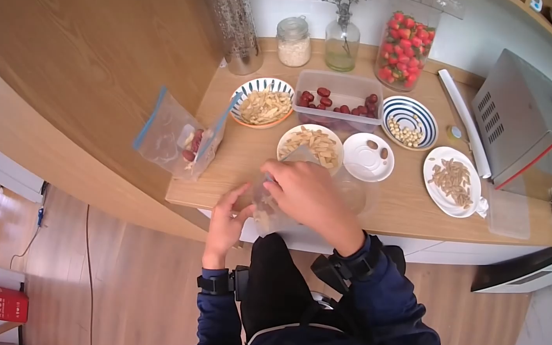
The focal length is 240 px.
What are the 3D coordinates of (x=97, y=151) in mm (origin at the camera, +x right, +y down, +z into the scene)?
(-315, -45, 339)

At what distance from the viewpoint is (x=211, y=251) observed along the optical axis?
0.41 m

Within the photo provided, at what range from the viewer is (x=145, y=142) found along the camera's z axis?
0.47 meters

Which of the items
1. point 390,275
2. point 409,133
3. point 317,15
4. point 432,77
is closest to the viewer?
point 390,275

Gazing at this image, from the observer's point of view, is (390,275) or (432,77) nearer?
(390,275)

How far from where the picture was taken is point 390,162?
524mm

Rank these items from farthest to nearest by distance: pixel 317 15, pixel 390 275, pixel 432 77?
pixel 317 15 > pixel 432 77 > pixel 390 275

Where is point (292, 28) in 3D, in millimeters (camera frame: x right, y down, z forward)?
(51, -420, 604)

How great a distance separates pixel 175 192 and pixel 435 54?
3.306ft

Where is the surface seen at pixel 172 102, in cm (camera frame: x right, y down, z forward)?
(-25.2, -17.5, 53.3)

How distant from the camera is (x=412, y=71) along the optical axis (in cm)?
56.3

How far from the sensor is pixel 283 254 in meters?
0.78

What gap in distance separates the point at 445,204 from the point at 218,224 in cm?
51.5

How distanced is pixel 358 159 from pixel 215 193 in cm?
34.6

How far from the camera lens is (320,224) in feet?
0.98

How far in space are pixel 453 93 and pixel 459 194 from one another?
0.34 m

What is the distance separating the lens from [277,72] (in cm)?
72.0

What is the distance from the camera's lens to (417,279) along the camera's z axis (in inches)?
41.01

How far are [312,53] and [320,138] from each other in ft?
1.10

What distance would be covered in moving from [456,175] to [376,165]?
8.93 inches

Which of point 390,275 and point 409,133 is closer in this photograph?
point 390,275

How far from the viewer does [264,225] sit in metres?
0.51
